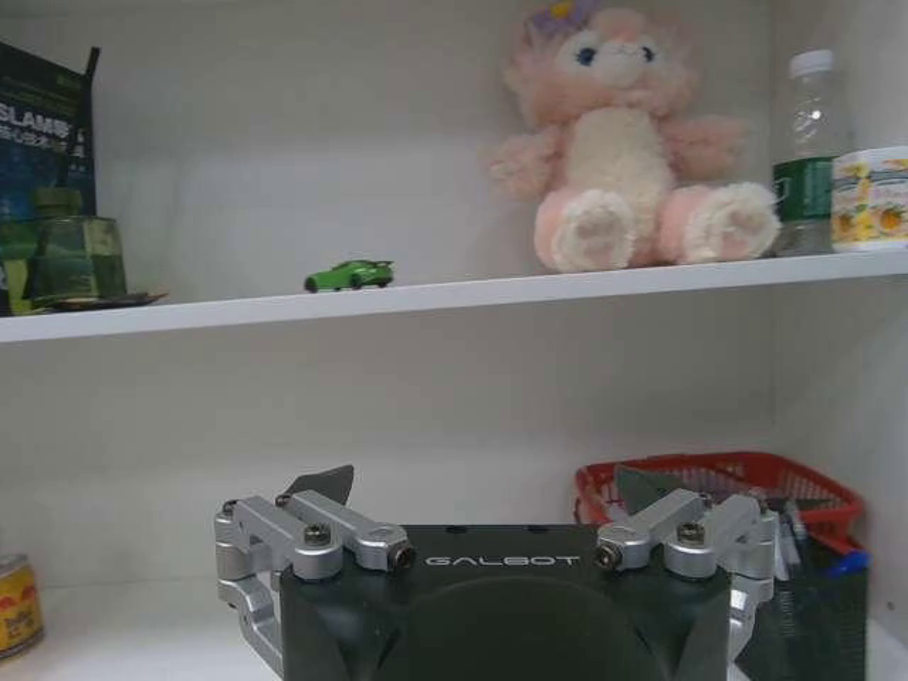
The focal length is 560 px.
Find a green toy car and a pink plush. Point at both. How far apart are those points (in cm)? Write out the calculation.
Green toy car: at (349, 274), depth ≈ 45.9 cm
Pink plush: at (623, 135), depth ≈ 50.3 cm
Difference across the image ≈ 27.2 cm
Depth difference = 50.3 - 45.9 = 4.4 cm
Straight-line distance = √(difference across the image² + depth difference²) = √(27.2² + 4.4²) = 27.6 cm
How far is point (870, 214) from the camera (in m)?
0.439
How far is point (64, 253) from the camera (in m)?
0.521
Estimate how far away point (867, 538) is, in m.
0.525
